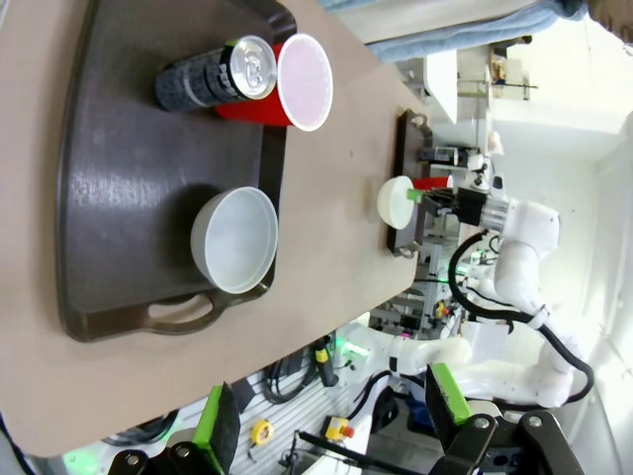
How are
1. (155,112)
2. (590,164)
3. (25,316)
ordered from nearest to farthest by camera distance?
(25,316)
(155,112)
(590,164)

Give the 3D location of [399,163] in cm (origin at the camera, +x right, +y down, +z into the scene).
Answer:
(21.2, -20.2, 88.6)

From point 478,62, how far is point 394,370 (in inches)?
164.45

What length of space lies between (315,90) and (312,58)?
0.04 metres

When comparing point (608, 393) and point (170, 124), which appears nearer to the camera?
point (170, 124)

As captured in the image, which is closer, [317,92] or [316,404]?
[317,92]

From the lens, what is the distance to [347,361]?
1.08 metres

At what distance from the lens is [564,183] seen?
13.520 feet

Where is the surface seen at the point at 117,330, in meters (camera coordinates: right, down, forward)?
(-0.181, 0.079, 0.286)

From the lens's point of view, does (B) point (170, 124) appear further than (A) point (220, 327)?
No

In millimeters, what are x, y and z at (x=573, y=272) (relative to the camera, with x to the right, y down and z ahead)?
(3586, 412, 4099)

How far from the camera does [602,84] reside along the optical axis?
3.07 meters

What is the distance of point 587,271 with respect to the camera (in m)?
3.97

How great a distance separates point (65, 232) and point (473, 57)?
4.74 meters

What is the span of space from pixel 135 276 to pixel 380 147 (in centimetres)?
63.2

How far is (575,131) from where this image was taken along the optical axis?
10.821ft

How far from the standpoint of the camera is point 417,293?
2602 millimetres

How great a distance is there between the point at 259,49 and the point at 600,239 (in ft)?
16.53

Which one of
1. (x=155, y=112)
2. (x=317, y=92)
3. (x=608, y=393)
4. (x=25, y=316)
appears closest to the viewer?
(x=25, y=316)

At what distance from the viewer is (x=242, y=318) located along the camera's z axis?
46.9 centimetres

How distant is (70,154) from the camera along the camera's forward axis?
24.0 cm

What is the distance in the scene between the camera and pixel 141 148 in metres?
0.30

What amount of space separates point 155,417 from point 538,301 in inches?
26.40
